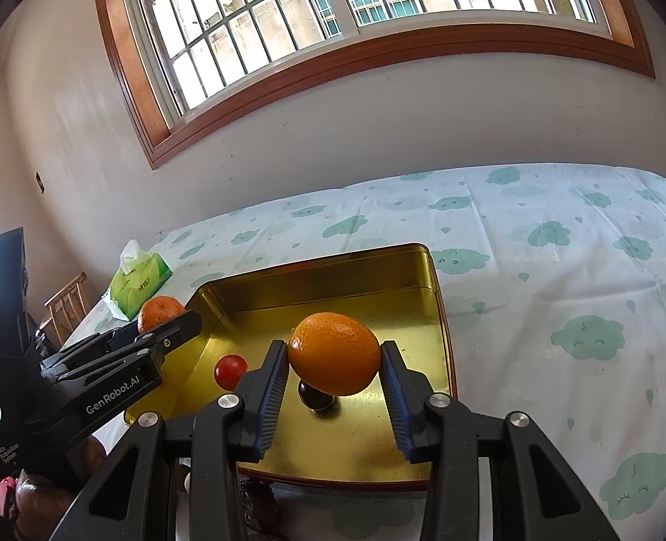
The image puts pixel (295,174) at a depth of 67.8 cm.
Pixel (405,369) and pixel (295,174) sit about 66.0 cm from each other.
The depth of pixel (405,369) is 9.4 cm.
